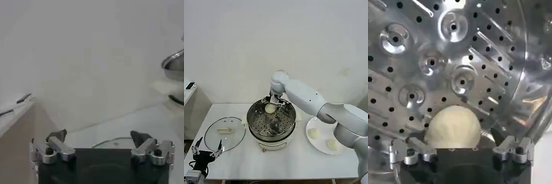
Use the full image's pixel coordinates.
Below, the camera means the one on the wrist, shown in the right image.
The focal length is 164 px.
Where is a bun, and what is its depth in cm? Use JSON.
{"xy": [453, 131], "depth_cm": 20.5}
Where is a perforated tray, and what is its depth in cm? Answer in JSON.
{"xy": [415, 70], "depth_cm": 20.6}
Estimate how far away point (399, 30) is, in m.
0.19
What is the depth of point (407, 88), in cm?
21.2
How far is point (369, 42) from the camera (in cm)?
18.1
